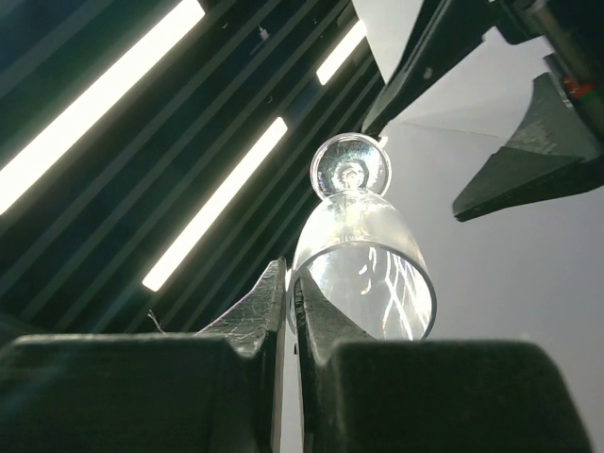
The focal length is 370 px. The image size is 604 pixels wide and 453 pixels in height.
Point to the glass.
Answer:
[363,255]

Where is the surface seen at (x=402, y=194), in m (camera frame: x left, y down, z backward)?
(-0.250, -0.079, -0.861)

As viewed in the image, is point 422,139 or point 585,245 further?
point 422,139

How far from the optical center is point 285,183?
2549 mm

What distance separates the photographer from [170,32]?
1.66 m

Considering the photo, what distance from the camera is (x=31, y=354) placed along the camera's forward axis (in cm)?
3.3

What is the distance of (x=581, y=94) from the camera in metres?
0.17

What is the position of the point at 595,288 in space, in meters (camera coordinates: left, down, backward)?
(-0.479, 0.094, -0.581)

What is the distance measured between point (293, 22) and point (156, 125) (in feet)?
3.43

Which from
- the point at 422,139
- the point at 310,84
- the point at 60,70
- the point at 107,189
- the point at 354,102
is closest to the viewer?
the point at 422,139

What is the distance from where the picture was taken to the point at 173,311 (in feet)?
7.21

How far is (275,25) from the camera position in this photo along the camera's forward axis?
212.0 centimetres

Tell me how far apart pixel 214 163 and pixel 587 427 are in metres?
1.92

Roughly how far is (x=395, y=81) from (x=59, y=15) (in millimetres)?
1701

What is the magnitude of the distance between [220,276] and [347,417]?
2412 mm

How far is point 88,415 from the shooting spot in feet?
0.10

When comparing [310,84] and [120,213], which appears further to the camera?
[310,84]

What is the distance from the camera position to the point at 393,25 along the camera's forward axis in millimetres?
656
